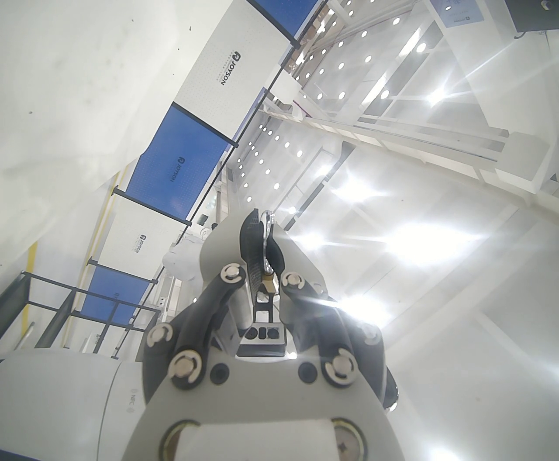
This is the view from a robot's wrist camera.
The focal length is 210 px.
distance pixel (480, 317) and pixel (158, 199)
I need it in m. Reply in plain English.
Estimated: 6.12 m.
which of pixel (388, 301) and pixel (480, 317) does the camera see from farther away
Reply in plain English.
Pixel (388, 301).
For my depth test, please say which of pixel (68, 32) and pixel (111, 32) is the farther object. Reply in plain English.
My answer is pixel (111, 32).
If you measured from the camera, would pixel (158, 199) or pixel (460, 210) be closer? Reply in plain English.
It looks like pixel (158, 199) is nearer.
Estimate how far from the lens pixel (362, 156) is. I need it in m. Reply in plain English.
Somewhere near 5.90 m.
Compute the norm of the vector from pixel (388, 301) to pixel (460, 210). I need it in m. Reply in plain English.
They're about 2.39 m apart.
